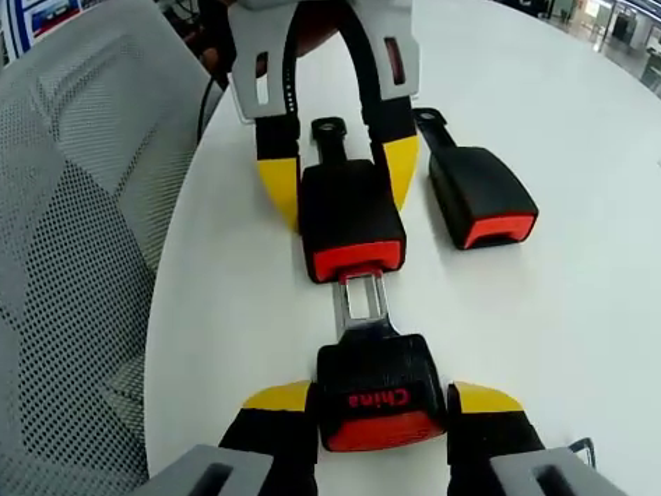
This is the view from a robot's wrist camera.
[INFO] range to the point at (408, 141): 6.1 inches
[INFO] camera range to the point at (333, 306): 6.1 inches
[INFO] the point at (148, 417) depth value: 4.8 inches
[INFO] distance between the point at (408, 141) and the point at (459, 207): 1.8 inches
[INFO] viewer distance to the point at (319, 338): 5.7 inches
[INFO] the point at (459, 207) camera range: 6.1 inches
